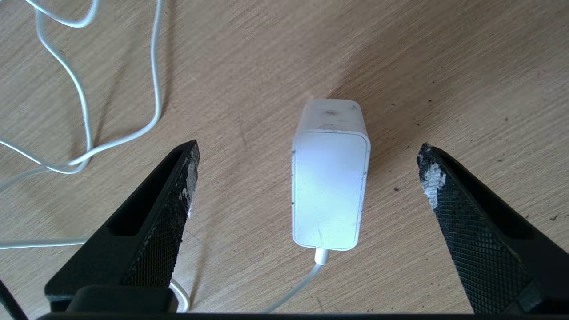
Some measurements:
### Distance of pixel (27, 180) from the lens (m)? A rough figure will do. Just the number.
0.20

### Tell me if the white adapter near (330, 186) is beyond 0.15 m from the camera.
Nope.

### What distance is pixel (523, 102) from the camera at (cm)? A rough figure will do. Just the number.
14

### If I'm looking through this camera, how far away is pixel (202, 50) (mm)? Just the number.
161

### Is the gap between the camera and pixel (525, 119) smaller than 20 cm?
Yep.

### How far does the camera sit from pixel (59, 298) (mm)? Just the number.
58

